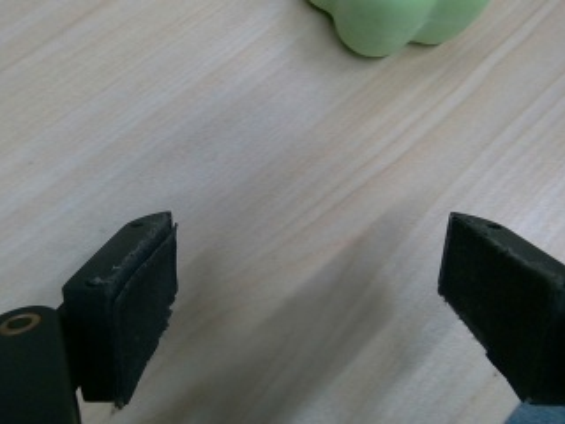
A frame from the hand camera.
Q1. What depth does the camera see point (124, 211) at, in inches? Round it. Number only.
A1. 5

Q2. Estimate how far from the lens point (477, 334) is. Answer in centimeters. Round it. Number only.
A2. 8

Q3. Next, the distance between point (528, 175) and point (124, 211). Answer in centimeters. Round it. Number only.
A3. 14

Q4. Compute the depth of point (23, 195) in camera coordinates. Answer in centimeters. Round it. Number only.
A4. 12

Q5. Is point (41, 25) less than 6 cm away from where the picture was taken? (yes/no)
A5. No

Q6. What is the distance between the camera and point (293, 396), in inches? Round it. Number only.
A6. 4

